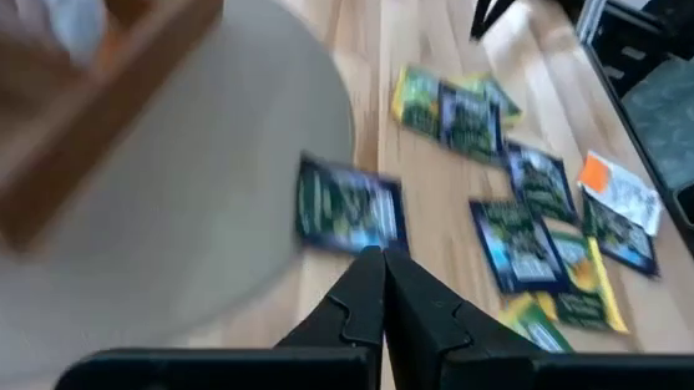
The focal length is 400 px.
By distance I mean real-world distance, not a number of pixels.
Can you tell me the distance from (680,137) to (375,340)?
255.2 centimetres

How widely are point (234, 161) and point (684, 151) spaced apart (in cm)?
243.2

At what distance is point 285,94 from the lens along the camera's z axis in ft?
1.005

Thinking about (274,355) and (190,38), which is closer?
(274,355)

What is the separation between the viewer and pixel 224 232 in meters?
0.225

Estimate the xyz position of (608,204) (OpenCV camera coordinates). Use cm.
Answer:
(23.5, 0.9, 35.6)

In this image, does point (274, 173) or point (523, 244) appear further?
point (523, 244)

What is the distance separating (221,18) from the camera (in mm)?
332

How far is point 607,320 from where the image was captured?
276 millimetres

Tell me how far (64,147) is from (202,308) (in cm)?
9.7

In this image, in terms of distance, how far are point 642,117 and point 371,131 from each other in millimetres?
2477

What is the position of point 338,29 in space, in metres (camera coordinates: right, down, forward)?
(-0.008, -0.157, 0.383)

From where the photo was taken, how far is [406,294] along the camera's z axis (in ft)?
0.255

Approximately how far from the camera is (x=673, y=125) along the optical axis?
2.012 metres

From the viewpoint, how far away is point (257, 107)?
28.8 centimetres

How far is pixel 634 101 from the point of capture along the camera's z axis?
220.4 cm

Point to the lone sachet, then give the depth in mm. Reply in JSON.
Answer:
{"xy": [349, 208], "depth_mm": 258}
